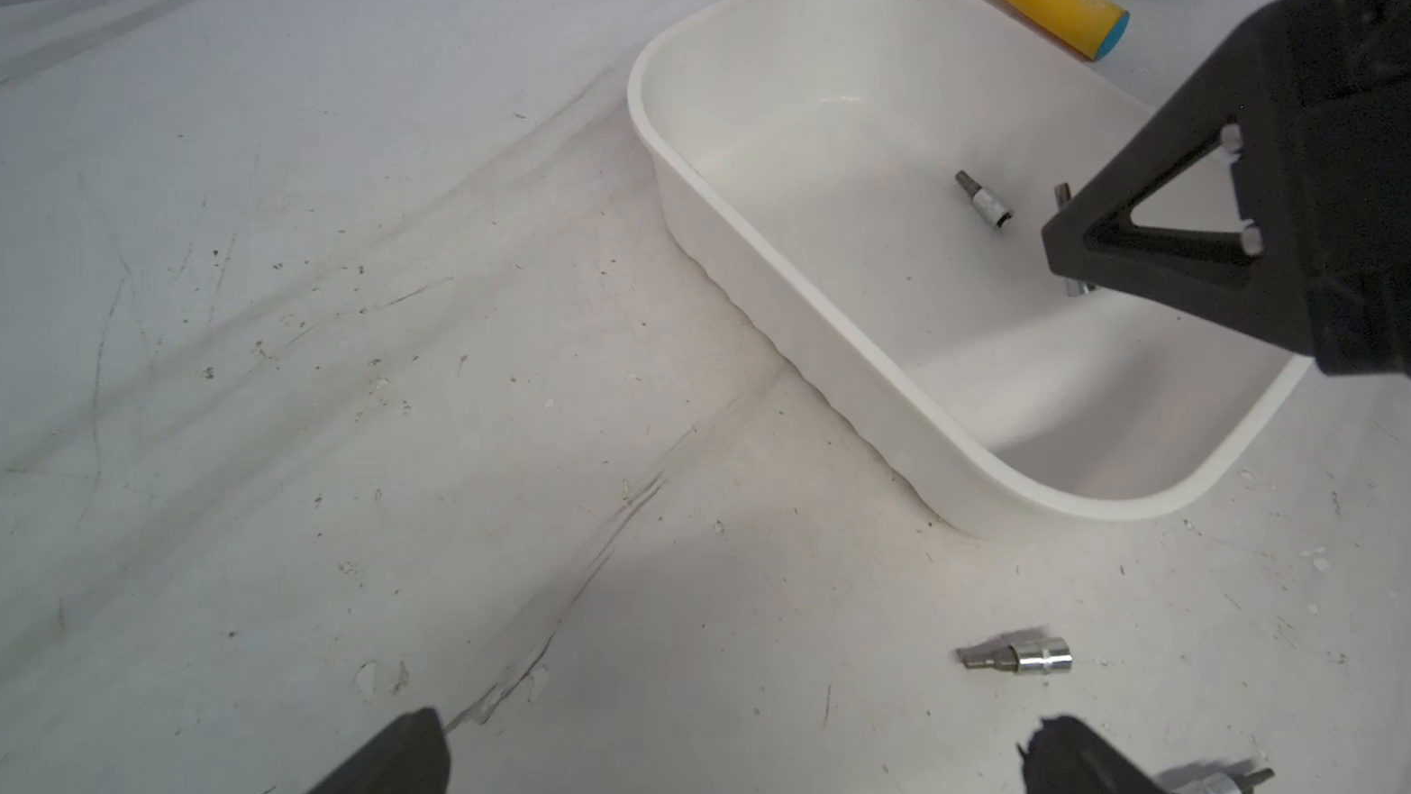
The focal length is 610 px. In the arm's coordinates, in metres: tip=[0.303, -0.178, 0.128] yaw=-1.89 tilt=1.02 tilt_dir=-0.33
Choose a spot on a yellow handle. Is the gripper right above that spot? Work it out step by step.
Yellow handle: pixel (1079, 17)
Spot straight below the gripper: (736, 778)
Gap right in the picture ≈ 0.193 m
Gap up in the picture ≈ 0.350 m
Picture right, in the arm's axes = (cos(yaw), sin(yaw)) = (cos(-1.89), sin(-1.89)) = (-0.314, -0.949)
Picture up, in the arm's axes = (-sin(yaw), cos(yaw)) = (0.949, -0.314)
Move = gap right × picture right + gap up × picture up = 0.193 × (-0.314, -0.949) + 0.350 × (0.949, -0.314) = (0.272, -0.293) m
Goal = tip + move = (0.303, -0.178) + (0.272, -0.293) = (0.575, -0.471) m
Distance to move = √(0.272² + (-0.293)²) = 0.400 m
Lined up (within 0.02 m)? 0.400 ≥ 0.02, so no
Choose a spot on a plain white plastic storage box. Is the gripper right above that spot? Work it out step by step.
Plain white plastic storage box: pixel (815, 104)
Spot straight below the gripper: (736, 778)
Gap right in the picture ≈ 0.040 m
Gap up in the picture ≈ 0.286 m
Picture right, in the arm's axes = (cos(yaw), sin(yaw)) = (cos(-1.89), sin(-1.89)) = (-0.314, -0.949)
Picture up, in the arm's axes = (-sin(yaw), cos(yaw)) = (0.949, -0.314)
Move = gap right × picture right + gap up × picture up = 0.040 × (-0.314, -0.949) + 0.286 × (0.949, -0.314) = (0.259, -0.128) m
Goal = tip + move = (0.303, -0.178) + (0.259, -0.128) = (0.562, -0.306) m
Distance to move = √(0.259² + (-0.128)²) = 0.289 m
Lined up (within 0.02 m)? 0.289 ≥ 0.02, so no
